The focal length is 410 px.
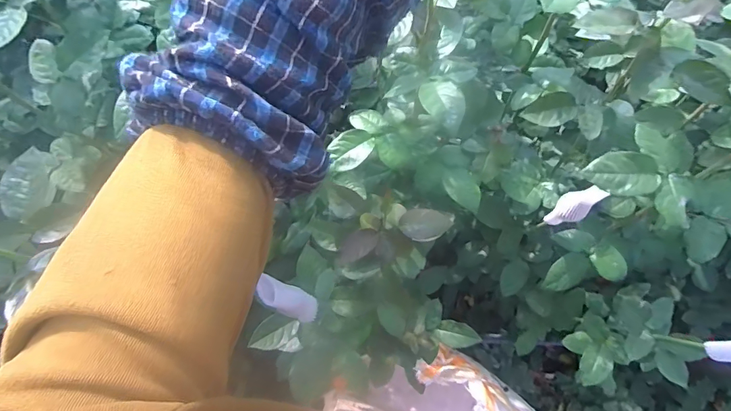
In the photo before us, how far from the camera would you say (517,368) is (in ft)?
3.37

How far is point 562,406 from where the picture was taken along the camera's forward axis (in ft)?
3.58

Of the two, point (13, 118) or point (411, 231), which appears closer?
point (411, 231)

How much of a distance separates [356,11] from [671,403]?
1.32m

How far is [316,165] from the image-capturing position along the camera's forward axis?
0.20 m

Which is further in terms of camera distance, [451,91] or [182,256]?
[451,91]

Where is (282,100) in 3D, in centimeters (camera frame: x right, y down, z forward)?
(-3.9, -5.0, 19.2)

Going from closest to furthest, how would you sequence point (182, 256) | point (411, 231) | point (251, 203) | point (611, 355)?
point (182, 256) → point (251, 203) → point (411, 231) → point (611, 355)

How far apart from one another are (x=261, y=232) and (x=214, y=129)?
2.08 inches

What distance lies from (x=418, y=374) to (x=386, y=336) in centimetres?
12.5

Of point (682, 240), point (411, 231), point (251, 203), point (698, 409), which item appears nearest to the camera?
point (251, 203)

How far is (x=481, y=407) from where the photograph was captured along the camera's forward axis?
53.7 centimetres

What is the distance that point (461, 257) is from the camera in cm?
64.3

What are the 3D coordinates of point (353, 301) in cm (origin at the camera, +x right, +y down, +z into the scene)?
(-1.1, 9.0, 38.1)

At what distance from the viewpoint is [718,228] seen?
37.6 cm

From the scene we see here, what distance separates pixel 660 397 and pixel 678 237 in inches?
38.24

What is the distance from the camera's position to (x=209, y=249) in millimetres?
169

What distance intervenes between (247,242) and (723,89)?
37.2cm

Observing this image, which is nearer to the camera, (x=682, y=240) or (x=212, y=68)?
(x=212, y=68)

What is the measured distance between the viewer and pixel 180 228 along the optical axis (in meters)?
0.17

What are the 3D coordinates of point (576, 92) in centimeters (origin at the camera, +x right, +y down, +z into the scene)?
(21.1, -11.3, 40.9)

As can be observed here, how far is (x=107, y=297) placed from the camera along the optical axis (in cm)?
15.2

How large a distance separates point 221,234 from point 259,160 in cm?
4.2
